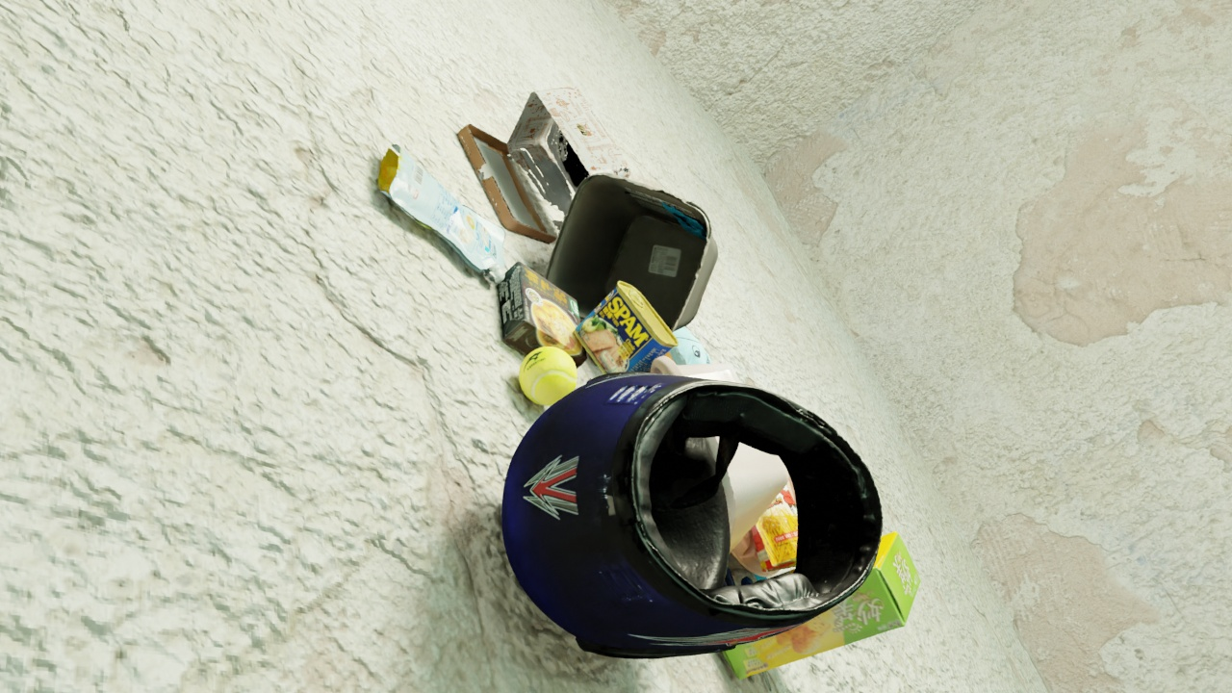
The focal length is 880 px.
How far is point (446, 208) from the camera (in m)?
1.023
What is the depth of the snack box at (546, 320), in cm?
108.3
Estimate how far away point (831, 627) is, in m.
0.993
